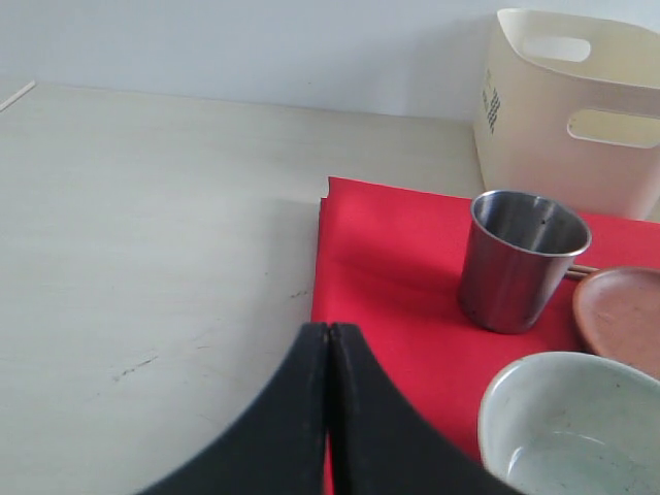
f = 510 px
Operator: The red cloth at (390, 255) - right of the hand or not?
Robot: yes
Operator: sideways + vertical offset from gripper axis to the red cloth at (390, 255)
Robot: right: 4.8 centimetres and down: 9.3 centimetres
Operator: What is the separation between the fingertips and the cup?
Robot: 29.3 centimetres
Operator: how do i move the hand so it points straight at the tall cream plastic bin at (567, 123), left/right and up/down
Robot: right: 19.9 centimetres and up: 0.1 centimetres
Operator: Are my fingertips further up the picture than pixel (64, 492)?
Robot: yes
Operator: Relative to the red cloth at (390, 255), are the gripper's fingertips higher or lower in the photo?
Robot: lower
